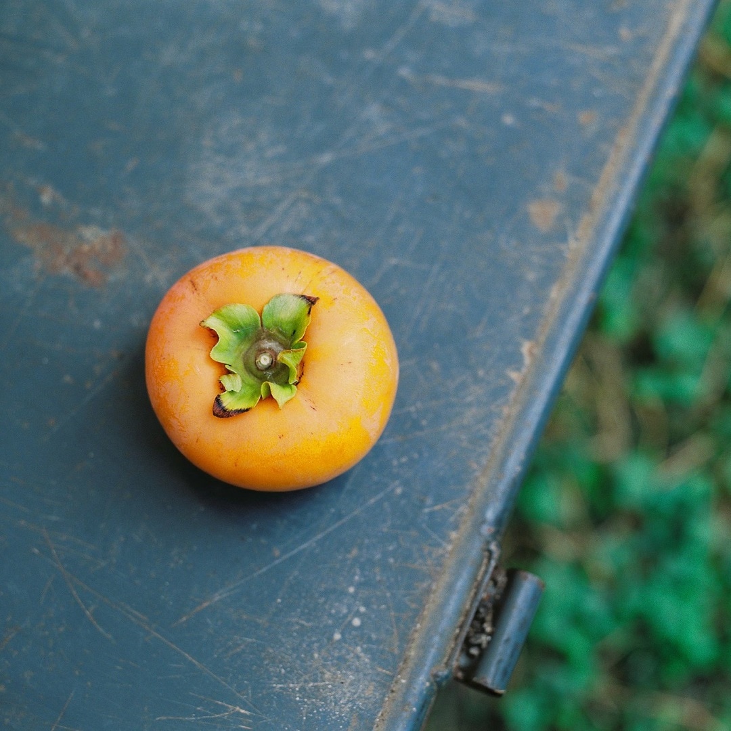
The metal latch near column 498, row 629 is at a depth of 38cm.
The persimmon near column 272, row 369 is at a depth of 33cm.
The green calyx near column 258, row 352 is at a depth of 33cm.
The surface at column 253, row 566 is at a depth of 38cm.
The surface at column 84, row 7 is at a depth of 43cm.
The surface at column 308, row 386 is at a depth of 33cm.
